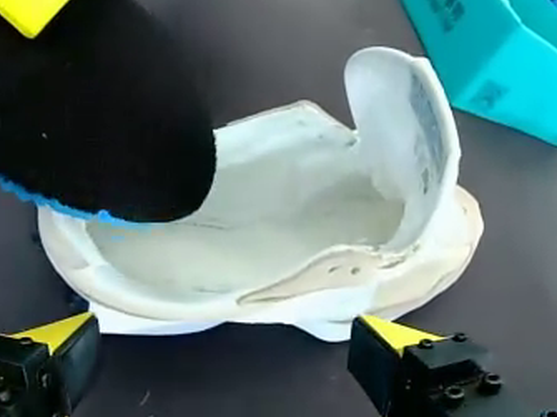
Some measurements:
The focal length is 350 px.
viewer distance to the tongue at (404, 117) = 0.122 m
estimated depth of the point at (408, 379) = 0.077 m
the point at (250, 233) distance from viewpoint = 0.167 m
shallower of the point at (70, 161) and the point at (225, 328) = the point at (70, 161)
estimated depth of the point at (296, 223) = 0.171 m
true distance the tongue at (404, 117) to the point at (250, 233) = 0.089 m
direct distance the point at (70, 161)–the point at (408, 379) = 0.096 m
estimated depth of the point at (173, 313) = 0.131 m
